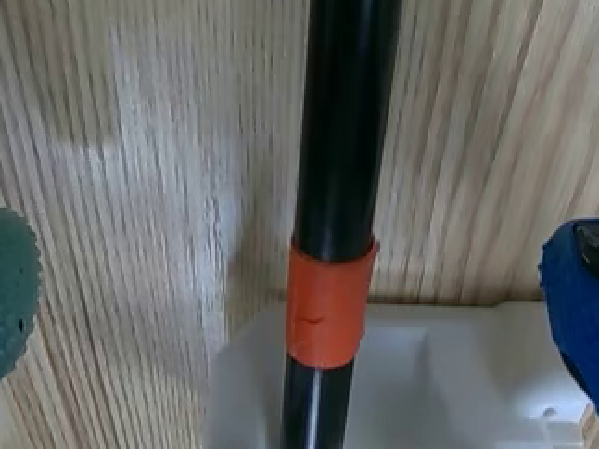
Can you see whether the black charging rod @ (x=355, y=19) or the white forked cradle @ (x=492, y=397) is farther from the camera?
It's the white forked cradle.
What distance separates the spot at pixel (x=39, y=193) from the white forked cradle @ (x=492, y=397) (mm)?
They're about 96 millimetres apart.
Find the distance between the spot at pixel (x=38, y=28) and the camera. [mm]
The depth is 120 millimetres.
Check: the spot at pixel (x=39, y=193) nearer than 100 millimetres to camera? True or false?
False
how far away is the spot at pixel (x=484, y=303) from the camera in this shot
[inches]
That's 6.1 inches.
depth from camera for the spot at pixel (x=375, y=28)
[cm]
The depth is 8.6 centimetres.
